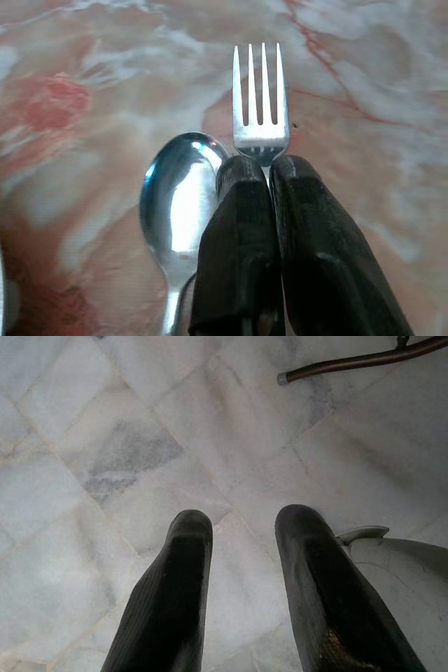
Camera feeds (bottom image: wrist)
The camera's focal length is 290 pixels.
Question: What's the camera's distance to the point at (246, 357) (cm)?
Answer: ~65.8 centimetres

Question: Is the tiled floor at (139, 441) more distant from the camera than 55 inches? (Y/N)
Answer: N

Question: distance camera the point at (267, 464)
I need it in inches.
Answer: ~25.5 inches

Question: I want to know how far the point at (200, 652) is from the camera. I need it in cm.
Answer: ~6.8 centimetres

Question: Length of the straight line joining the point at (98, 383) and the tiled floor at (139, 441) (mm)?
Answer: ~182 millimetres

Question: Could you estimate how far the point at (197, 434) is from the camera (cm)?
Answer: ~66.6 centimetres

